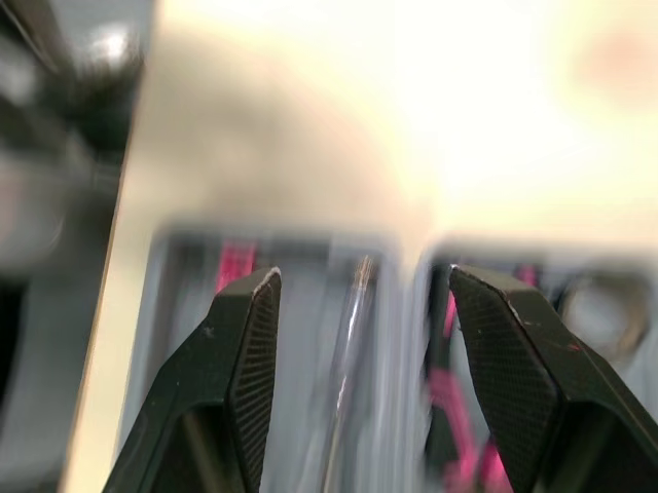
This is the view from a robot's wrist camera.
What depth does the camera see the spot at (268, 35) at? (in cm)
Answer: approximately 23.1 centimeters
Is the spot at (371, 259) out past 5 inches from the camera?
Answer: yes
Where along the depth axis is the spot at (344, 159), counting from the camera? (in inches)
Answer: approximately 8.5 inches
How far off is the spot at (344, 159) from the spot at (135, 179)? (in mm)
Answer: approximately 114 millimeters
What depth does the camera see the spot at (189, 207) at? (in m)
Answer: approximately 0.213 meters
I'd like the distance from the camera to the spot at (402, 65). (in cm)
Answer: approximately 22.7 centimeters
